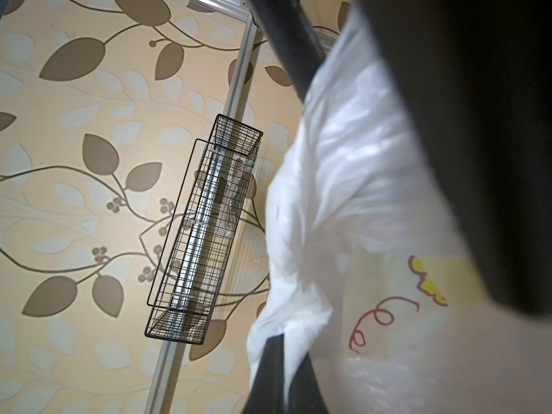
Operator: Distance of the point at (271, 225) from the lens? No need to be exact.
Robot: Approx. 9 cm
Operator: which is nearer, the point at (196, 384) or the point at (129, 39)
Robot: The point at (196, 384)
Operator: How far from the camera would you say the point at (234, 257) is? No need to be exact.
Robot: Approx. 56 cm
Operator: The point at (31, 202) is how far from the point at (196, 384)? No need to be exact.
Robot: Approx. 51 cm
Operator: Estimate depth: the point at (31, 202). No need to be exact.
Robot: Approx. 52 cm
Operator: Camera distance of the point at (263, 58)? No need to be exact.
Robot: Approx. 64 cm
